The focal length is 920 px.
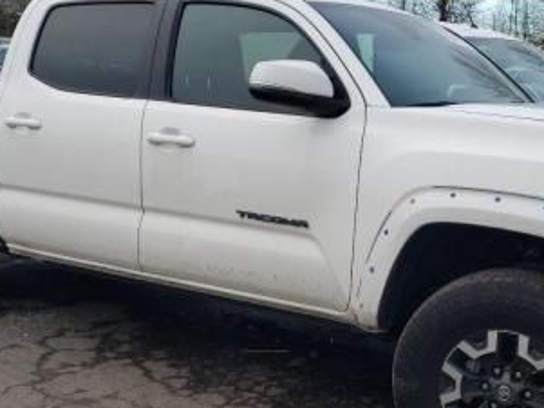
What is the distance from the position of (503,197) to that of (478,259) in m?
0.48

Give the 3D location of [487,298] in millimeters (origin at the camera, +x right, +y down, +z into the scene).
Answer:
(790, 348, 3329)

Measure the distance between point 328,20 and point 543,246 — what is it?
142 cm

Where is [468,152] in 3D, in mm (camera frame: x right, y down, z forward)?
(739, -193, 3424)

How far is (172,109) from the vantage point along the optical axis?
4368mm

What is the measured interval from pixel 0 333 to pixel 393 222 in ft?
9.41

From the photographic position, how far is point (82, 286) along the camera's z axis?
6.54m

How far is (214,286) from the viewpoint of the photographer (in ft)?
14.0

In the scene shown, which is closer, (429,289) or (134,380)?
(429,289)

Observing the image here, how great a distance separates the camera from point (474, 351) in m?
3.37

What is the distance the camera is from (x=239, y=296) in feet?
13.7

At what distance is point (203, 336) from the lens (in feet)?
17.8

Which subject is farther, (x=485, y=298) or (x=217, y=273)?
(x=217, y=273)

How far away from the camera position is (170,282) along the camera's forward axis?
445 centimetres

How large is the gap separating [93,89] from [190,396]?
162 cm

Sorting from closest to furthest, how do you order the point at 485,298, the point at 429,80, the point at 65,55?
1. the point at 485,298
2. the point at 429,80
3. the point at 65,55

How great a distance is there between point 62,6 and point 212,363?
6.93ft

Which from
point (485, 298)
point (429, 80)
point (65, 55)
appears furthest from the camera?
point (65, 55)

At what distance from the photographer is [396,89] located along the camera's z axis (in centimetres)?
392

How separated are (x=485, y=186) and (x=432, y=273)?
0.58 meters

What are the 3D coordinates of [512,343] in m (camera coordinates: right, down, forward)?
(0.89, 0.52, 3.33)

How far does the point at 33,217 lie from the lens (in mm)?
4921

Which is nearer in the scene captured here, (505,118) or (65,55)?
(505,118)
